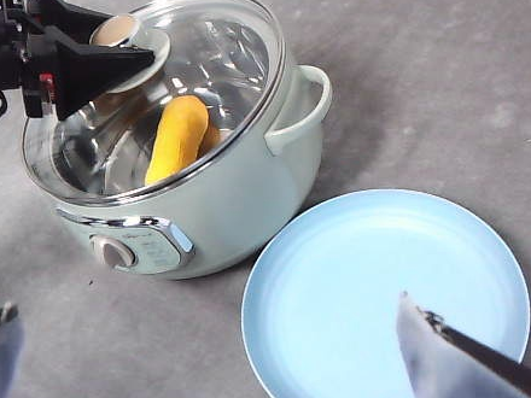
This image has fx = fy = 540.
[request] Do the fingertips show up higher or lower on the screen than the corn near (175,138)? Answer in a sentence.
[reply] In the photo, the fingertips appear lower than the corn near (175,138).
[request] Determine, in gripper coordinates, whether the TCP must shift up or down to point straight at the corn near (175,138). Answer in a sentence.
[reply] In the tool frame, pointing straight at the corn near (175,138) requires the gripper to move down.
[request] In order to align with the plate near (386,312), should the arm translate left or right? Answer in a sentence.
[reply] Measured against the claw, the plate near (386,312) lies right.
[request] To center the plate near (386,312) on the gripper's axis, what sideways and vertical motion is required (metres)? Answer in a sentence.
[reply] To line the gripper up with the plate near (386,312) in its own frame, it should move 0.129 meters right and 0.144 meters down.
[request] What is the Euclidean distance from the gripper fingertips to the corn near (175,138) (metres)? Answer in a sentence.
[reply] The corn near (175,138) sits 0.368 meters from the gripper's fingertips.
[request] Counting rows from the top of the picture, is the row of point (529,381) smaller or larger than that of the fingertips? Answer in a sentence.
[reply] The row number is larger for point (529,381).
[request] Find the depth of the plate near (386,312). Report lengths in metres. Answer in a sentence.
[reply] Seen from the camera, the plate near (386,312) lies at a depth of 0.407 meters.
